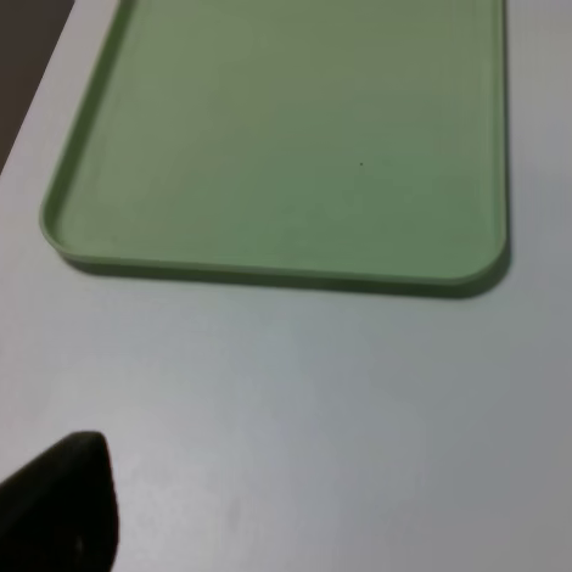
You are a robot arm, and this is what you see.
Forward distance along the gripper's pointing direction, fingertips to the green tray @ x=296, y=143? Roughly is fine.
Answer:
30 centimeters
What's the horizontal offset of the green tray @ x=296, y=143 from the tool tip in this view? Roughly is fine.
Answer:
Left by 4 centimeters
